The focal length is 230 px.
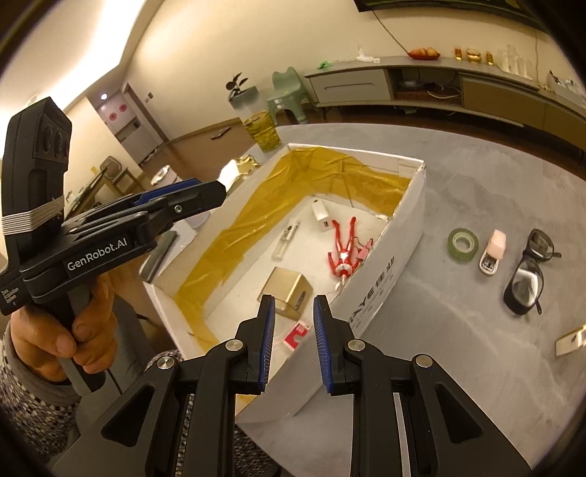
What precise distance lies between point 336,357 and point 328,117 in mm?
2045

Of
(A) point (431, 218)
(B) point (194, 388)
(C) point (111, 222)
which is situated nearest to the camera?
(B) point (194, 388)

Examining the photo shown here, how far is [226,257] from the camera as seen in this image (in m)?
0.346

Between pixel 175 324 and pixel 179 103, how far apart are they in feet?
13.841

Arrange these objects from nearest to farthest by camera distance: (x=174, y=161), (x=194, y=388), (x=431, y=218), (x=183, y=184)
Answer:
(x=194, y=388) → (x=183, y=184) → (x=431, y=218) → (x=174, y=161)

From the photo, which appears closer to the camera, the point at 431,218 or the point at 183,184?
the point at 183,184

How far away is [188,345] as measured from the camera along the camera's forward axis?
7.88 inches

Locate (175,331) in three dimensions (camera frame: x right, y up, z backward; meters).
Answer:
(-0.122, -0.093, -0.204)

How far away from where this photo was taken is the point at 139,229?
0.087 metres

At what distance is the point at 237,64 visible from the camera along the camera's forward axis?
187.8 centimetres

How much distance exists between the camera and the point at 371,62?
3.588 feet

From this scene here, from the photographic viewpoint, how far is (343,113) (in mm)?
1669

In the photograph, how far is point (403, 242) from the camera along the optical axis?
8.42 inches

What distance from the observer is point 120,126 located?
3.942 meters

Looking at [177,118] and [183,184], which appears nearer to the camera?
[183,184]

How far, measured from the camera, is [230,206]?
1.056 ft

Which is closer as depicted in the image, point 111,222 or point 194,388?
point 194,388

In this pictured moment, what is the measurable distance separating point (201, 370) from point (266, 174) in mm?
316

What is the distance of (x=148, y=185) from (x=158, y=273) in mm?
3353

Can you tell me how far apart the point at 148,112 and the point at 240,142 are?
3.838m

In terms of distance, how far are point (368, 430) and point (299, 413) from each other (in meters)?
0.227

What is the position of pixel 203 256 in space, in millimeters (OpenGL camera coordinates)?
(-128, -20, -316)

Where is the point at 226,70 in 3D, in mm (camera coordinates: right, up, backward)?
(-755, 2039, -2028)
